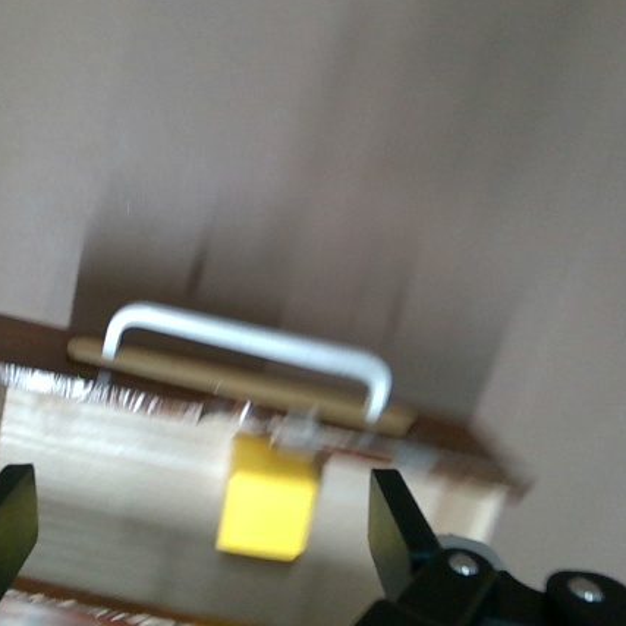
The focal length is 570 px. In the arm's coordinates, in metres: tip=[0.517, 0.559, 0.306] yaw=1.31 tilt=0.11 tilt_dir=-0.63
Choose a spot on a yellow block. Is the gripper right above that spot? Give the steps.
Yellow block: pixel (273, 485)
Spot straight below the gripper: (244, 265)
Gap right in the picture ≈ 0.022 m
Gap up in the picture ≈ -0.102 m
Picture right, in the arm's axes = (cos(yaw), sin(yaw)) = (cos(1.31), sin(1.31)) = (0.258, 0.966)
Picture up, in the arm's axes = (-sin(yaw), cos(yaw)) = (-0.966, 0.258)
Move = gap right × picture right + gap up × picture up = 0.022 × (0.258, 0.966) + (-0.102) × (-0.966, 0.258) = (0.104, -0.005) m
Target = tip + move = (0.517, 0.559) + (0.104, -0.005) = (0.621, 0.554) m
Length of the move = √(0.104² + (-0.005)²) = 0.104 m
Lined up (within 0.02 m)? 0.104 ≥ 0.02, so no
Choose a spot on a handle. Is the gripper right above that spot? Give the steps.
Handle: pixel (340, 361)
Spot straight below the gripper: (244, 265)
Gap right in the picture ≈ 0.061 m
Gap up in the picture ≈ -0.027 m
Picture right, in the arm's axes = (cos(yaw), sin(yaw)) = (cos(1.31), sin(1.31)) = (0.258, 0.966)
Picture up, in the arm's axes = (-sin(yaw), cos(yaw)) = (-0.966, 0.258)
Move = gap right × picture right + gap up × picture up = 0.061 × (0.258, 0.966) + (-0.027) × (-0.966, 0.258) = (0.042, 0.052) m
Target = tip + move = (0.517, 0.559) + (0.042, 0.052) = (0.559, 0.611) m
Length of the move = √(0.042² + 0.052²) = 0.067 m
Lined up (within 0.02 m)? 0.067 ≥ 0.02, so no
